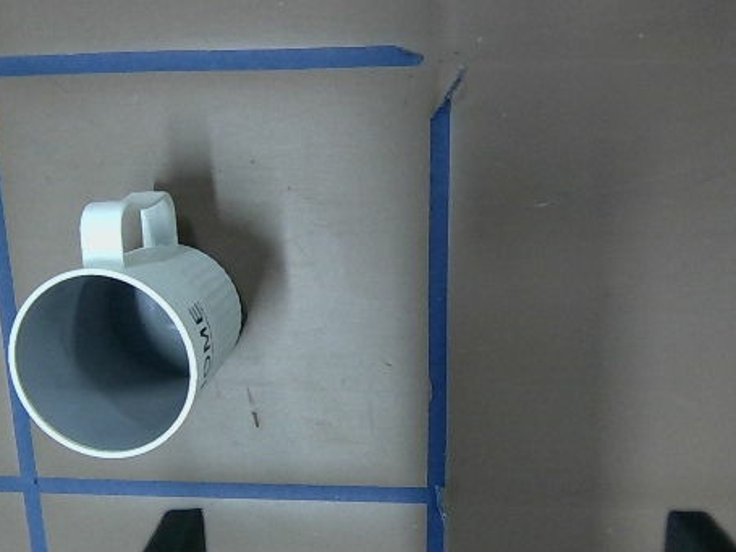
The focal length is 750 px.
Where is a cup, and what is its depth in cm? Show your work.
Location: (117, 342)
Edge pixels: (52, 438), (181, 245)
Apparent span = √((181 - 52)² + (438 - 245)²) = 232 px
Actual span ≈ 11.1 cm
Distance from the camera = focal length × actual span / apparent span = 750 × 11.1 / 232 = 35.9 cm
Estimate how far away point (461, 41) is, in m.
0.366
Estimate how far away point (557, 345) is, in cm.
39.8
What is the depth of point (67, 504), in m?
0.445
